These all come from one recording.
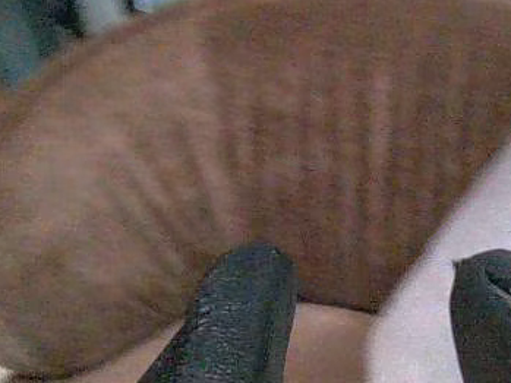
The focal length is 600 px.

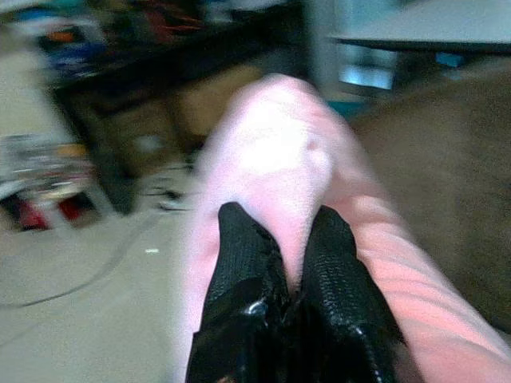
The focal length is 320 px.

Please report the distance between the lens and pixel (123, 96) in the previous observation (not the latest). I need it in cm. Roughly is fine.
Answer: I'd say 66 centimetres.
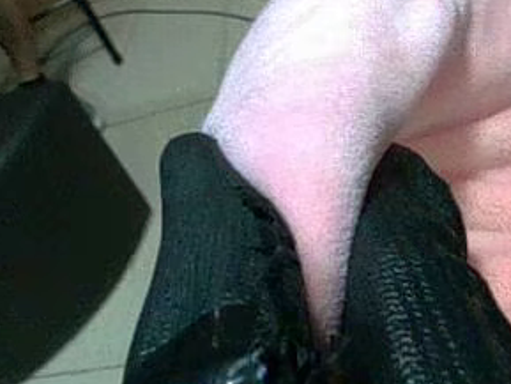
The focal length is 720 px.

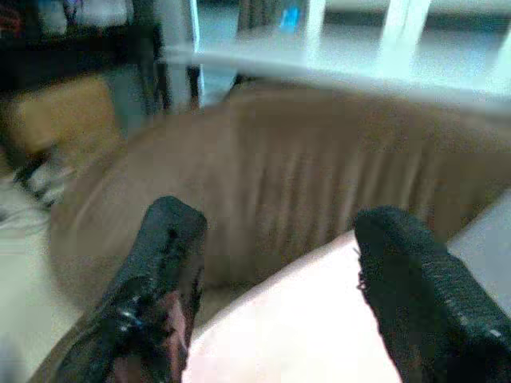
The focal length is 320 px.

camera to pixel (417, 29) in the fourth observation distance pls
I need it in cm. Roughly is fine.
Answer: Maybe 104 centimetres.
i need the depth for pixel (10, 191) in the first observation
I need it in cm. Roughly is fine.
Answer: It's roughly 62 centimetres from the lens.
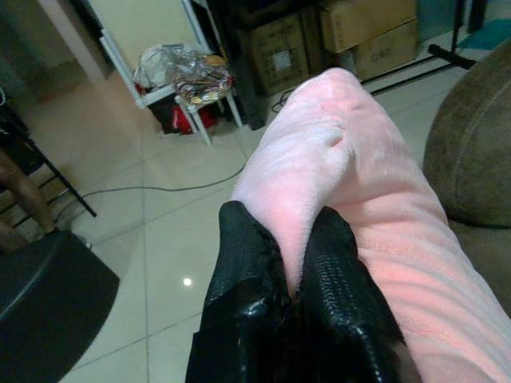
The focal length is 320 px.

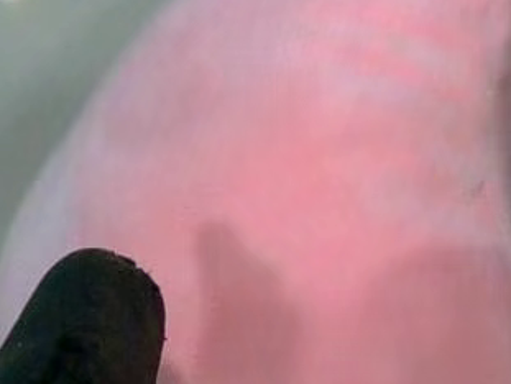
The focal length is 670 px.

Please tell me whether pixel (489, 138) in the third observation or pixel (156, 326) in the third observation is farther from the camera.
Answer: Pixel (489, 138) in the third observation sits farther back.
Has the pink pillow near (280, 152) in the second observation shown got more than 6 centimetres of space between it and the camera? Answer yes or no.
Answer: yes
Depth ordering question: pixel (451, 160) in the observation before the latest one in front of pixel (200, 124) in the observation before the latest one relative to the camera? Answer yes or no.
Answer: yes
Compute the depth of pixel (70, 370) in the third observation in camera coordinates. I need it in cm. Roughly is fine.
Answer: Roughly 109 centimetres from the viewpoint.
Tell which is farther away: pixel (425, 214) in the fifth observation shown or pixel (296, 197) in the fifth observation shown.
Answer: Pixel (425, 214) in the fifth observation shown, it's more distant.
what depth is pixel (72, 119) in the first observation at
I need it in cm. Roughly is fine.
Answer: About 65 centimetres.
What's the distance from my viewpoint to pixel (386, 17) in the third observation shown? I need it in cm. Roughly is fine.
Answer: Roughly 9 centimetres from the viewpoint.
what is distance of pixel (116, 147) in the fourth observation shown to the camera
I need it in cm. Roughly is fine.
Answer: Maybe 52 centimetres.
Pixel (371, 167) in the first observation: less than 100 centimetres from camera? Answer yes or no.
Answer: yes
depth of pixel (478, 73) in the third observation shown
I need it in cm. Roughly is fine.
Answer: Maybe 11 centimetres.
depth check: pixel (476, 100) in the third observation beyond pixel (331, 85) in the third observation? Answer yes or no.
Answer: yes
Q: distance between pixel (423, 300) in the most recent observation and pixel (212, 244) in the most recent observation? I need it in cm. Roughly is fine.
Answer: They're about 4 centimetres apart.
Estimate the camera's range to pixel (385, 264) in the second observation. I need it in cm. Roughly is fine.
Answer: Pixel (385, 264) in the second observation sits about 11 centimetres away.
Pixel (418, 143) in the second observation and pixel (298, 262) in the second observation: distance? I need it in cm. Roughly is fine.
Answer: That's roughly 46 centimetres.
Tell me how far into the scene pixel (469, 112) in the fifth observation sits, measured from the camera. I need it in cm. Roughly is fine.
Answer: 47 centimetres, roughly.
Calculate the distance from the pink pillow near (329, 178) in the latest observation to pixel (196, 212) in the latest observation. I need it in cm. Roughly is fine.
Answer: About 3 centimetres.
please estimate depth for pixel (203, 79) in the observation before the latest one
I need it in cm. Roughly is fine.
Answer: The camera is 149 centimetres from pixel (203, 79) in the observation before the latest one.
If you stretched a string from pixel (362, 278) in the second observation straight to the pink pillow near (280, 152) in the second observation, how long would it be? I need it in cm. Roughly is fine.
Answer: About 5 centimetres apart.
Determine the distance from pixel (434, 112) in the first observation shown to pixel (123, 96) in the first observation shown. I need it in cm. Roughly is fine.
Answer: ~32 centimetres
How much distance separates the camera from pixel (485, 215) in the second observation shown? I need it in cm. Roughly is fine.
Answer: Looks like 44 centimetres.
